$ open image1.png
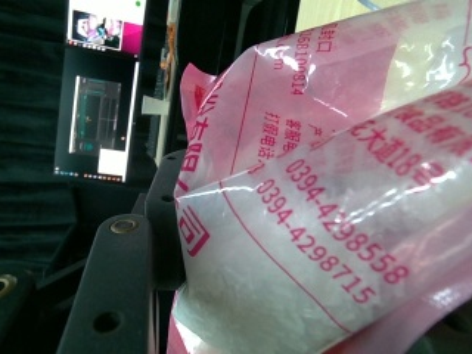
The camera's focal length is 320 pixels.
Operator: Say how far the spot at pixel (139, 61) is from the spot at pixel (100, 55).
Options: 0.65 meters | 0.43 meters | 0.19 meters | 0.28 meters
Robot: 0.19 meters
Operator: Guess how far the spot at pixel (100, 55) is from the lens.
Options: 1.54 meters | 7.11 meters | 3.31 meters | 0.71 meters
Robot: 1.54 meters
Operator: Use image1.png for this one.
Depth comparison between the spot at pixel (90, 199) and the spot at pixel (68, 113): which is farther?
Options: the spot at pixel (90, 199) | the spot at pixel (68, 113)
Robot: the spot at pixel (90, 199)
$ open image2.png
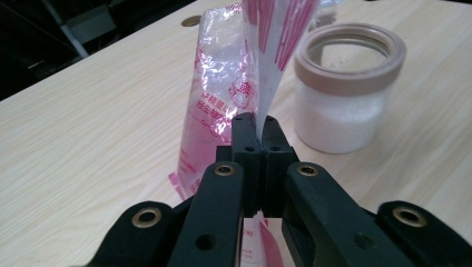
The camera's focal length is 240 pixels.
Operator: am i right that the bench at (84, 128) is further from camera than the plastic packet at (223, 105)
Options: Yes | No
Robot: Yes
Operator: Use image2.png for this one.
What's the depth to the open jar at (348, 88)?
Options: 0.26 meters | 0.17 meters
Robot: 0.17 meters
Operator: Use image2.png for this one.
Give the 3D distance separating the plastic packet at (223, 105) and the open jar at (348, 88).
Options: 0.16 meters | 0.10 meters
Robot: 0.10 meters
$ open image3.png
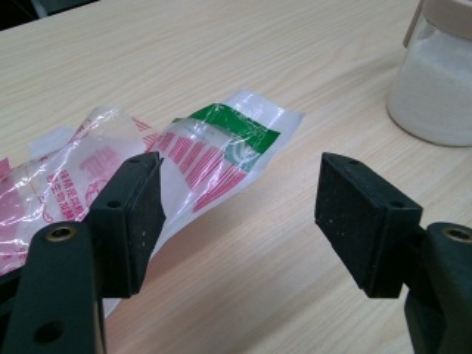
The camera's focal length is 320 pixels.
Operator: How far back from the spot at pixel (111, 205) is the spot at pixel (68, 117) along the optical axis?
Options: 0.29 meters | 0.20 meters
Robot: 0.20 meters
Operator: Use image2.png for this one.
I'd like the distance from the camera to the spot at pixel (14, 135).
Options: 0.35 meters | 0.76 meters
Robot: 0.35 meters
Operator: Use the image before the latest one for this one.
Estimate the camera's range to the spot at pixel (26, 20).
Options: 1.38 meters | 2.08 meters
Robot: 1.38 meters
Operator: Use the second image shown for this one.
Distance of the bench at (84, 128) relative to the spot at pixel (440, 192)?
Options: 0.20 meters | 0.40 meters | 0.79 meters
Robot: 0.40 meters
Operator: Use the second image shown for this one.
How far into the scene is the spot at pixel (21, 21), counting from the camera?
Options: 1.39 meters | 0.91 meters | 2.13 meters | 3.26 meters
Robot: 1.39 meters
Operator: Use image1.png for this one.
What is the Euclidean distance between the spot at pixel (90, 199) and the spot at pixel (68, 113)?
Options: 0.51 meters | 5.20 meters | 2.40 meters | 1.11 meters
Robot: 0.51 meters
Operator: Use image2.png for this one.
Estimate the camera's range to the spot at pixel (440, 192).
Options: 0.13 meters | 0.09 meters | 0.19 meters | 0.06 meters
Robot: 0.19 meters
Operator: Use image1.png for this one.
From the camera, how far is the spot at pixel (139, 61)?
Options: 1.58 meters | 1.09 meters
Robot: 1.58 meters
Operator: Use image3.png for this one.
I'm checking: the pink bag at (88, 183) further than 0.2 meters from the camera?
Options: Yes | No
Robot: No
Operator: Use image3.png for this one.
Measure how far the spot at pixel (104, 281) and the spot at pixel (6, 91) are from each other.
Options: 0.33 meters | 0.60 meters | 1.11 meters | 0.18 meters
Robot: 0.33 meters
